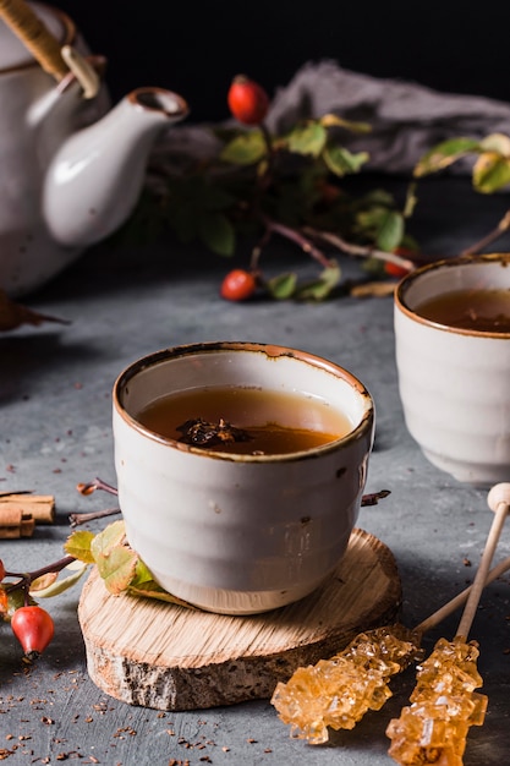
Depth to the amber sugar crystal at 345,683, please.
That's 23.1 inches.
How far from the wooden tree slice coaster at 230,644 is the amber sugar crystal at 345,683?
1.6 inches or so.
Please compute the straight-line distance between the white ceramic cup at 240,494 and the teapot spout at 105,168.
That's roughly 13.6 inches.
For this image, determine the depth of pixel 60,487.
29.4 inches or so.
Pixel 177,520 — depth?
It's about 23.2 inches away.
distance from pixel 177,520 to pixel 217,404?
Best guess: 2.4 inches.
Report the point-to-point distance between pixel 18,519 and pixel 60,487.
It comes to 1.8 inches.
